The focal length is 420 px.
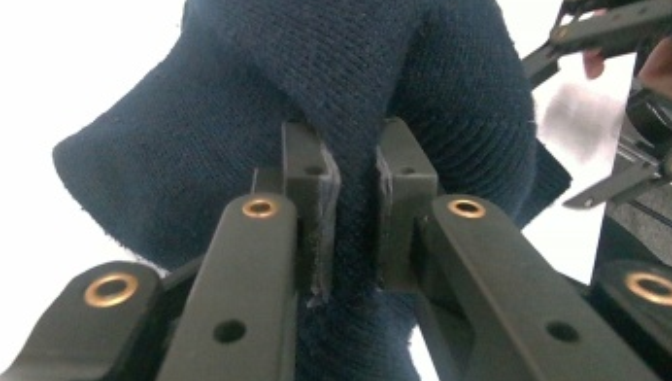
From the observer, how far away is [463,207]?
0.084m

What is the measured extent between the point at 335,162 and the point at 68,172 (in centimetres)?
9.9

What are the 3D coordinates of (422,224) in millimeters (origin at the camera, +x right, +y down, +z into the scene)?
(17, 7, 87)

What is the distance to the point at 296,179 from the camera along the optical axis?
0.087 m

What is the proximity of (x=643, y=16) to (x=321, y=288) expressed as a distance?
20.7 centimetres

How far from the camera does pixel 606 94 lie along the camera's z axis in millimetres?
312

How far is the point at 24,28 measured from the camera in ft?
0.685

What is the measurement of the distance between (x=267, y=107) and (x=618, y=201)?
179 mm

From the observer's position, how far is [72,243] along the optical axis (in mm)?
166

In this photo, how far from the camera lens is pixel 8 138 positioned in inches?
7.04

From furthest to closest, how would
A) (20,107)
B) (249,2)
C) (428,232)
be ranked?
(20,107) → (249,2) → (428,232)

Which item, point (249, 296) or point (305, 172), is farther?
point (305, 172)

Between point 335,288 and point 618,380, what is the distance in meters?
0.060

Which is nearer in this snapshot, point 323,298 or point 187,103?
point 323,298

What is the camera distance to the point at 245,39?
0.121 meters

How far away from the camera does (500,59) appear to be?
0.125m

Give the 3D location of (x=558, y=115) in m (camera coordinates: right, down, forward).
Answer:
(0.147, -0.050, 0.288)

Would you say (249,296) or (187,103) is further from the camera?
(187,103)

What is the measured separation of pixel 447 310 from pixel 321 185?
34 millimetres

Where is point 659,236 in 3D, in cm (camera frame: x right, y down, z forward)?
(85.3, 12.0, 116.0)

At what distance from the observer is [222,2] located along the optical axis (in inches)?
4.92

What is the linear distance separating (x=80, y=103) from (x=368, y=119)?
0.164 meters

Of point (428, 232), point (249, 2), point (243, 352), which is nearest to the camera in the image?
point (243, 352)
